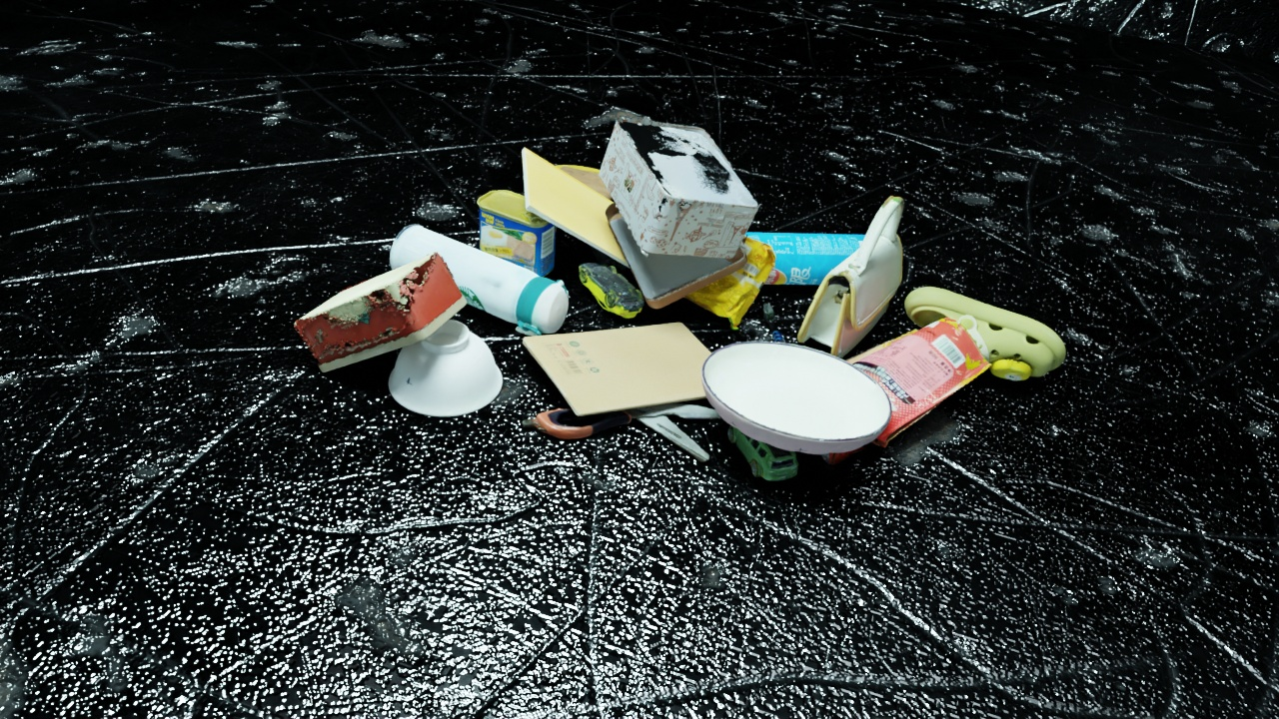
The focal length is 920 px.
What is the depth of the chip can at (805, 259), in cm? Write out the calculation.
Edge pixels: (748, 237), (864, 237)
True size parallel to the image plane ≈ 15.3 cm
Size in pixels = 864 − 748 = 116 px
Distance from the camera = focal length × true size / size in pixels = 920 × 15.3 / 116 = 121.3 cm
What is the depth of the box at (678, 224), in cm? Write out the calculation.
Edge pixels: (616, 120), (700, 287)
True size parallel to the image plane ≈ 22.5 cm
Size in pixels = √((700 − 616)² + (287 − 120)²) = 187 px
Distance from the camera = focal length × true size / size in pixels = 920 × 22.5 / 187 = 110.7 cm
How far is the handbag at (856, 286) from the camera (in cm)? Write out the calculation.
Edge pixels: (903, 202), (797, 340)
True size parallel to the image plane ≈ 20.5 cm
Size in pixels = √((903 − 797)² + (340 − 202)²) = 174 px
Distance from the camera = focal length × true size / size in pixels = 920 × 20.5 / 174 = 108.4 cm
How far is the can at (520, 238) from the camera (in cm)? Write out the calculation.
Edge pixels: (480, 196), (547, 275)
True size parallel to the image plane ≈ 13.1 cm
Size in pixels = √((547 − 480)² + (275 − 196)²) = 104 px
Distance from the camera = focal length × true size / size in pixels = 920 × 13.1 / 104 = 115.9 cm
